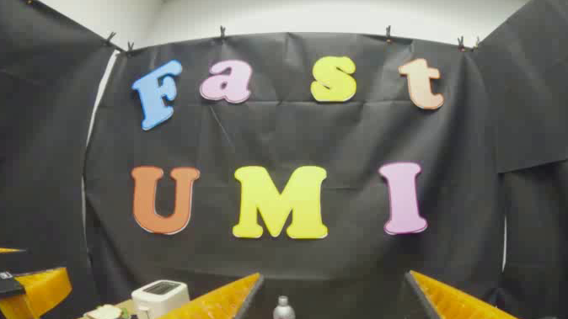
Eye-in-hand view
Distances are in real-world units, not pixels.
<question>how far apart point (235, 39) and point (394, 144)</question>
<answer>about 104 cm</answer>
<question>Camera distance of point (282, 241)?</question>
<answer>about 100 cm</answer>
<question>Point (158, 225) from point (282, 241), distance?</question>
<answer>about 54 cm</answer>
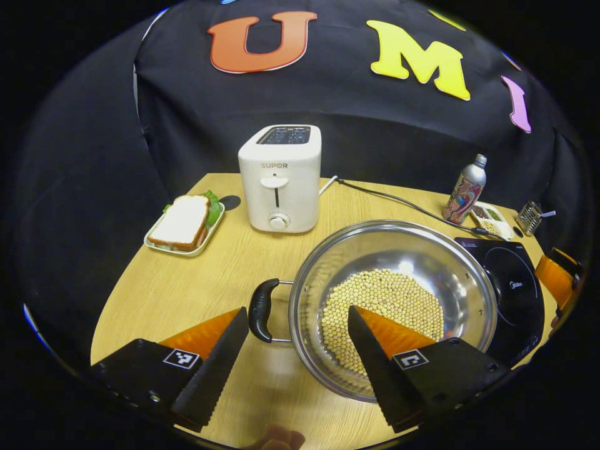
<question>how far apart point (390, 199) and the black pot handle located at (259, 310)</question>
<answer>about 39 cm</answer>
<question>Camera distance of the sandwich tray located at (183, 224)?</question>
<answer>about 29 cm</answer>
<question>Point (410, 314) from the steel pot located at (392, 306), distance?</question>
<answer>about 3 cm</answer>
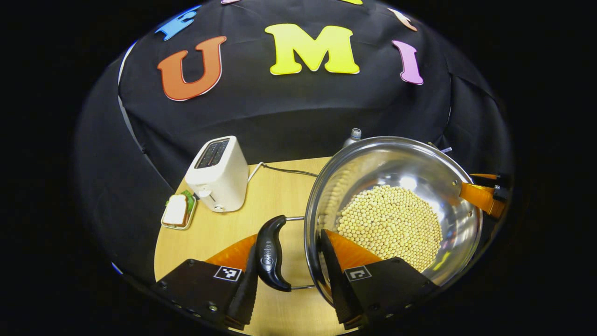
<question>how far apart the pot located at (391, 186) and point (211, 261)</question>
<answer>about 25 cm</answer>
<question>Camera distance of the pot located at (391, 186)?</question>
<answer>about 20 cm</answer>
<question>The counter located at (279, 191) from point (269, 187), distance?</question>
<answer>about 4 cm</answer>
